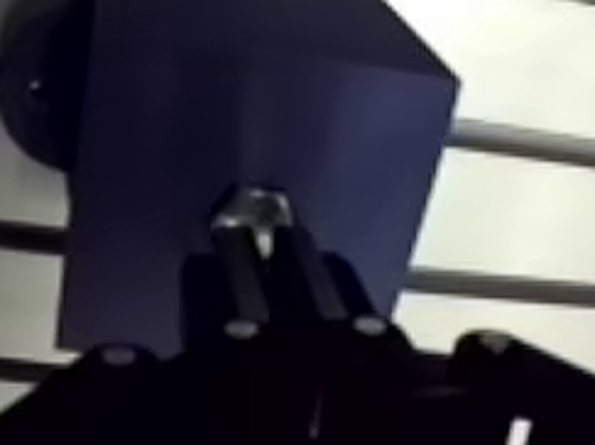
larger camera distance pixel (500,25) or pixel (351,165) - Pixel (500,25).
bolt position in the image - (253,218)
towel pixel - Not in frame.
